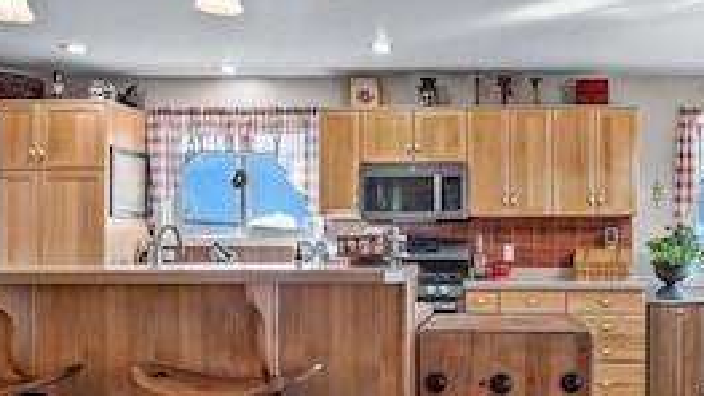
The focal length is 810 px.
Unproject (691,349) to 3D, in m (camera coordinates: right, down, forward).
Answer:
(2.21, 0.99, 4.97)

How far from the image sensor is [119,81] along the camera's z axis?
6376 millimetres

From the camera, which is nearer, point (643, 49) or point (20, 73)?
point (643, 49)

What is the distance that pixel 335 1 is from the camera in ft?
13.9

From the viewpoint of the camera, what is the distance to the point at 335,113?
583 centimetres

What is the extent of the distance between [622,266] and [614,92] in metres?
1.29

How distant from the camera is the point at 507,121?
5.59m

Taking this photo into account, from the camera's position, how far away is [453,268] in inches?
226

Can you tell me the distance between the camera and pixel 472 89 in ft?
19.4

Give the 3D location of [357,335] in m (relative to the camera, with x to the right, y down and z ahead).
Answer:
(0.03, 0.43, 2.53)

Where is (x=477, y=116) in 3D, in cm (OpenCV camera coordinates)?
(89, -57, 563)

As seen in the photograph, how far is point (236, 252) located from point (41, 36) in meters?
1.89

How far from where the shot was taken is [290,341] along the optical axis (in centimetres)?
257

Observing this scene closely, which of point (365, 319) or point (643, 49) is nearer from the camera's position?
point (365, 319)

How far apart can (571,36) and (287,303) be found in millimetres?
2906

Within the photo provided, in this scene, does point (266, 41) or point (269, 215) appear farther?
point (269, 215)

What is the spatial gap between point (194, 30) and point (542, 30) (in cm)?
200

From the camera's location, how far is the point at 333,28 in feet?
15.7

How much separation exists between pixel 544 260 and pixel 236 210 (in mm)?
2289

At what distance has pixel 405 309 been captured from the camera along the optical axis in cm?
251

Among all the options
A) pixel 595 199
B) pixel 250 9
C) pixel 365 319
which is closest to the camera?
pixel 365 319

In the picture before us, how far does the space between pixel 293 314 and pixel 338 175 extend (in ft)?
10.8

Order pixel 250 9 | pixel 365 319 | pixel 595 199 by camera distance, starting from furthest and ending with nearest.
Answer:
pixel 595 199
pixel 250 9
pixel 365 319
